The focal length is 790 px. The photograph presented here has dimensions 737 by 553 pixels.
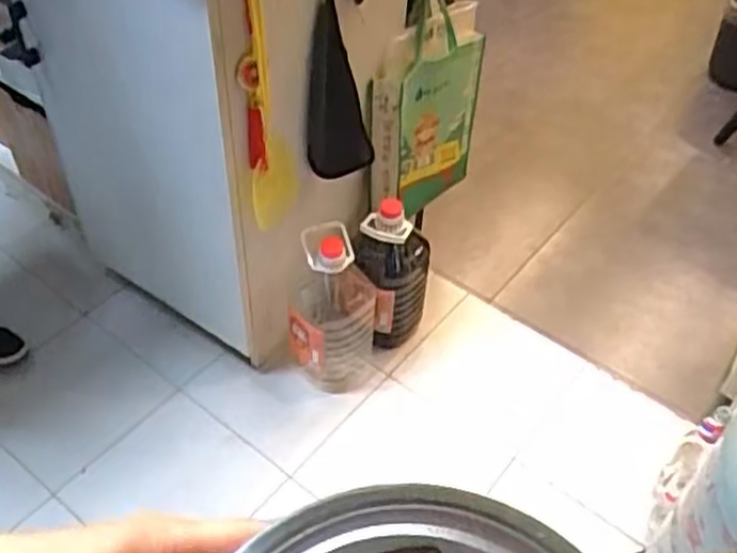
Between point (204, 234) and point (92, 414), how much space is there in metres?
0.45

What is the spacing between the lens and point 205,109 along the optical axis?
121.9 centimetres

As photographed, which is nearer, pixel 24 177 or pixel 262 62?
pixel 262 62

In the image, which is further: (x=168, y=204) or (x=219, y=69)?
(x=168, y=204)

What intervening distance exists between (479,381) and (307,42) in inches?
30.97

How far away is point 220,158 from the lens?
1.29 metres

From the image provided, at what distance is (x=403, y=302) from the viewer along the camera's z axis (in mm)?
1560

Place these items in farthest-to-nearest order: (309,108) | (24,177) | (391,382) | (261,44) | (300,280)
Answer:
(24,177), (391,382), (300,280), (309,108), (261,44)

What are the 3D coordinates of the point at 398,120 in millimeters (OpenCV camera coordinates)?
(56, -290, 1464)

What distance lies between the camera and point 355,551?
0.34 m

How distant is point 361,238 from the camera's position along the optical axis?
4.769 feet

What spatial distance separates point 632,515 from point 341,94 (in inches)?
37.12

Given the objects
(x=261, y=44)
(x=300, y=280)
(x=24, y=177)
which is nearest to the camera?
(x=261, y=44)

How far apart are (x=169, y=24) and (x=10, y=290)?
783mm

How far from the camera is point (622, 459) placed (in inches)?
59.96

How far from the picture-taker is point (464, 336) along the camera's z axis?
1.67 m

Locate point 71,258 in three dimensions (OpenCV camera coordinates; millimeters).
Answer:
(-659, -39, 1746)

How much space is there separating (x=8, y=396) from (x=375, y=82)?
94.0 centimetres

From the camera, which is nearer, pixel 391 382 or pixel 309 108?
pixel 309 108

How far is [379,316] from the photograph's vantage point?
61.01 inches

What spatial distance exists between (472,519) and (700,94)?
270.6 cm

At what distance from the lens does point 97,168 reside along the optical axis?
1.48 metres

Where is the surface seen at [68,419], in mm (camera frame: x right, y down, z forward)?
(-596, 284, 1573)
